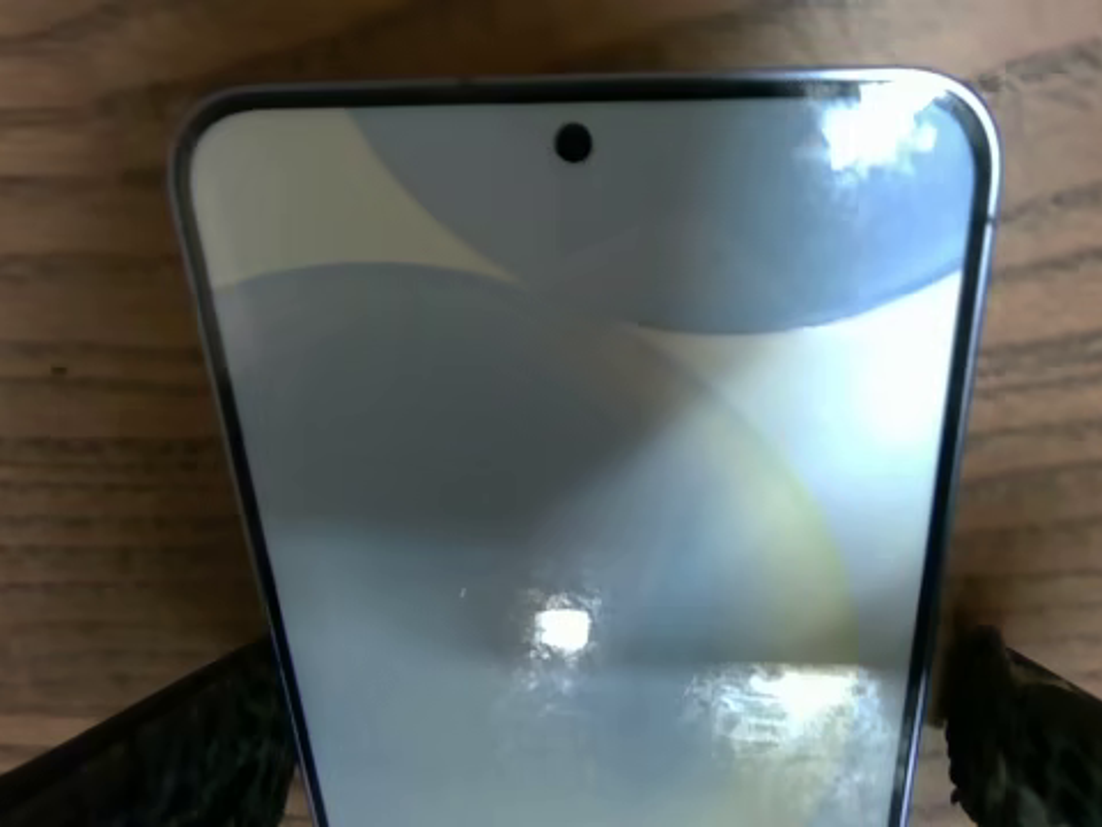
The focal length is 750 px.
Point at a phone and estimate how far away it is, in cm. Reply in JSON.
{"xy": [588, 297], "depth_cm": 7.3}
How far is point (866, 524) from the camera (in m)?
0.081
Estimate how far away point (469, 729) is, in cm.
9.2
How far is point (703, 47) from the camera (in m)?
0.074
